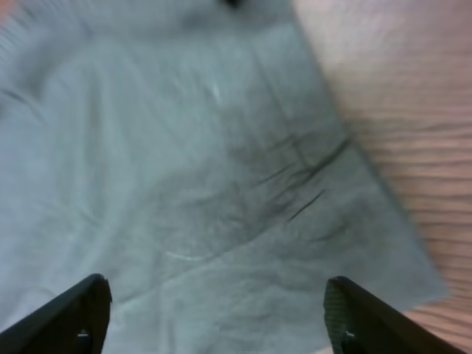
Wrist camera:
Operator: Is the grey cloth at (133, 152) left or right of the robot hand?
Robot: left
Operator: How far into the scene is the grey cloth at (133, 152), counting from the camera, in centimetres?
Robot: 24
